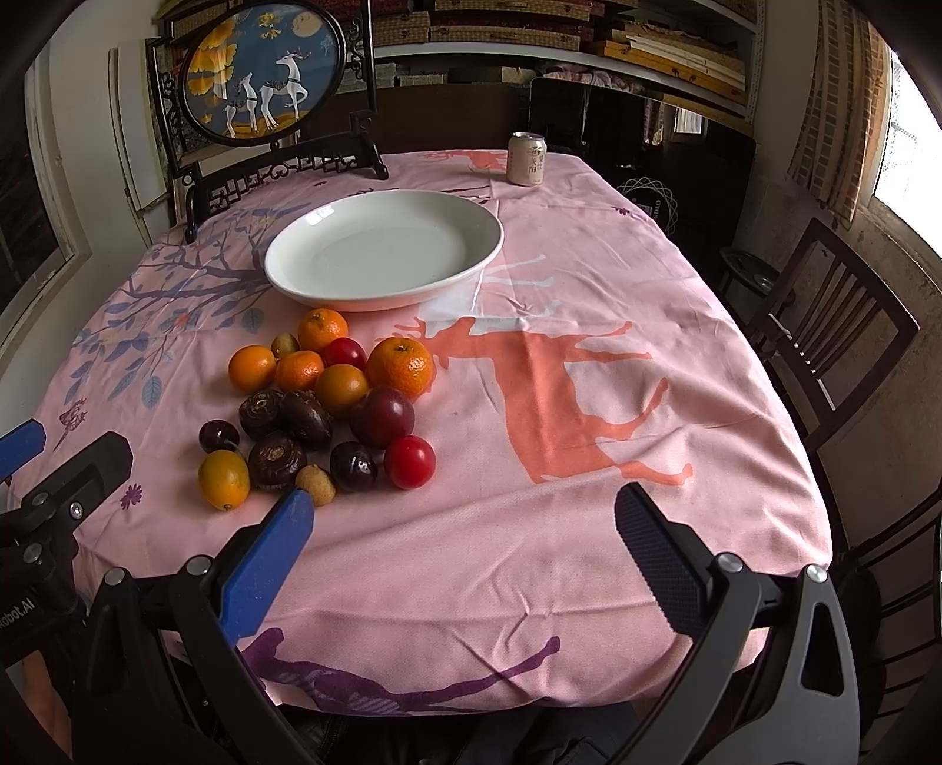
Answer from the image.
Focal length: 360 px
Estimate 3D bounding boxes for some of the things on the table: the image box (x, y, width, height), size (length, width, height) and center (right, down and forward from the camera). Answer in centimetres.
- orange fruit: [198, 450, 52, 61], [3.3, 3.2, 2.6], [-15.2, 6.3, 18.3] cm
- red cherry tomato: [383, 435, 53, 55], [2.8, 2.5, 1.9], [-3.5, 4.7, 20.3] cm
- dark brown mushroom: [280, 391, 53, 59], [3.1, 2.7, 3.1], [-10.2, 2.6, 21.1] cm
- dark purple plum: [349, 385, 66, 64], [3.8, 2.9, 2.7], [-5.4, 2.4, 21.6] cm

